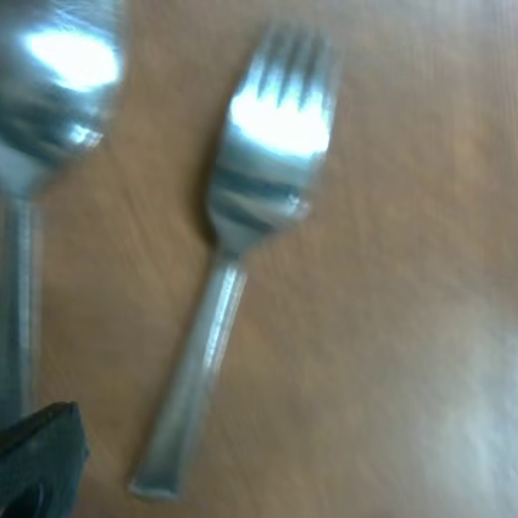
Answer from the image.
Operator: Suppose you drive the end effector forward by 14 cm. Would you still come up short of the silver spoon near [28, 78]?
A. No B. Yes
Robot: A. No
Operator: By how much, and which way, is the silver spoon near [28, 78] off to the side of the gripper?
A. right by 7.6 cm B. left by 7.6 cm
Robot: B. left by 7.6 cm
